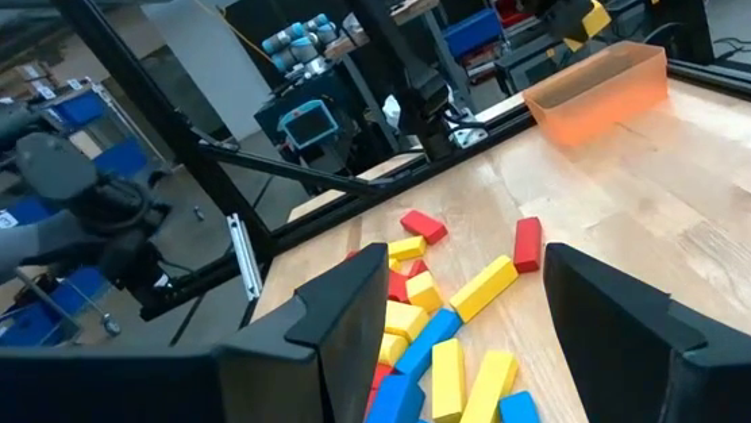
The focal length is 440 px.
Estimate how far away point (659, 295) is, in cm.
7.6
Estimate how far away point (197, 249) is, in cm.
351.3
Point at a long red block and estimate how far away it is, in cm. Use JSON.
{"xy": [419, 268], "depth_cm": 52.5}
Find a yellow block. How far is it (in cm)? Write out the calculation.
Pixel: (497, 276)
Endpoints: (457, 311), (512, 262)
Span in the image = sqrt((512 - 457)^2 + (311 - 262)^2) = 74 px
Physical span: about 7.6 cm
Depth = focal length * physical span / span in the image = 440 * 7.6 / 74 = 45.2 cm
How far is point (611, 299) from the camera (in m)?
0.074
